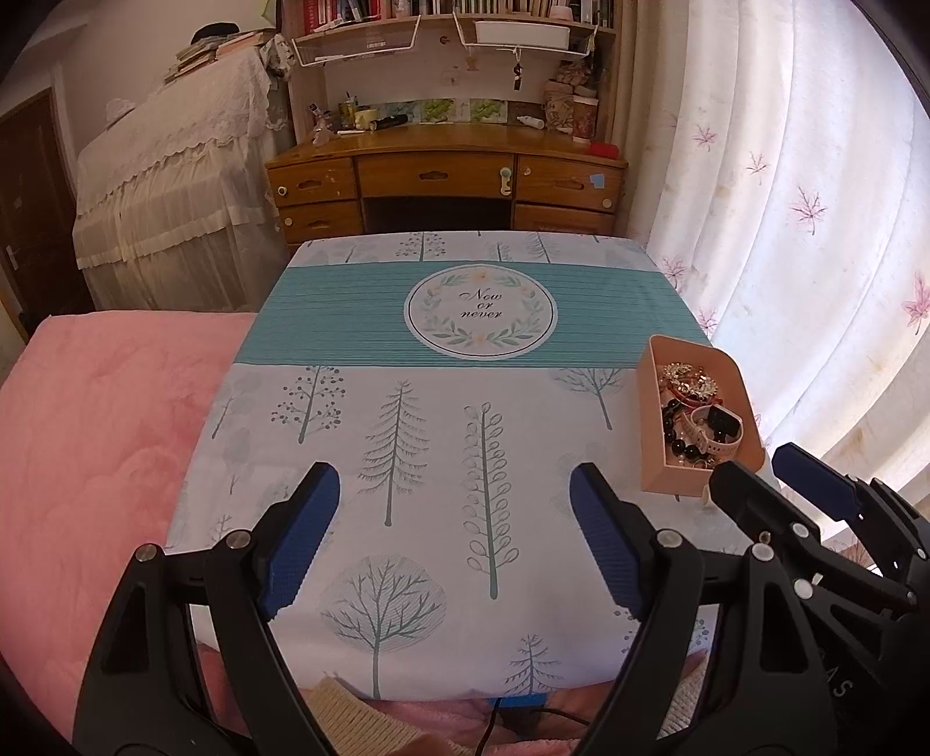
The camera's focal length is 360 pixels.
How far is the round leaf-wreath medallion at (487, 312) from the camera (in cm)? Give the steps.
Real size ≈ 20.5 cm
Edges: (404, 312), (557, 312)
Size in pixels = 557 - 404 = 153 px
Distance from the camera = focal length × real size / size in pixels = 360 × 20.5 / 153 = 48.2 cm
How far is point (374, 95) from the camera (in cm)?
120.9
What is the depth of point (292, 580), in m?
0.069
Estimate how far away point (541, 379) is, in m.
0.387
